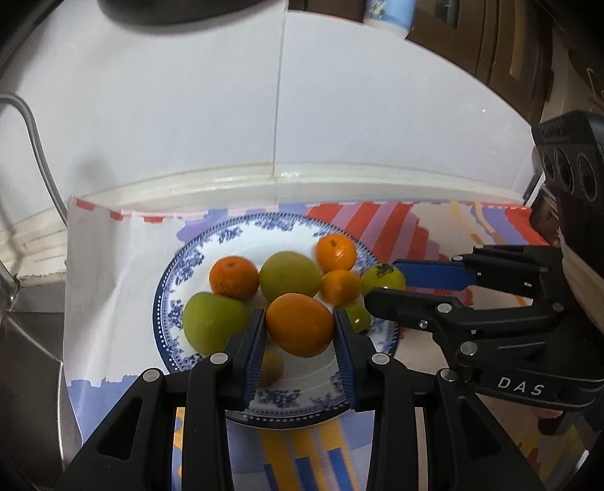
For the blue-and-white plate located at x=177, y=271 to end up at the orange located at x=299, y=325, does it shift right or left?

Right

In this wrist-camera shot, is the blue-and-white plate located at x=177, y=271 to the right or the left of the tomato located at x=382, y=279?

Left

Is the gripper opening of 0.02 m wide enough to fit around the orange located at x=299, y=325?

No

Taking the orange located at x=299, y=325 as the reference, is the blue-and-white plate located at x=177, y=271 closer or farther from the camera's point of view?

Farther

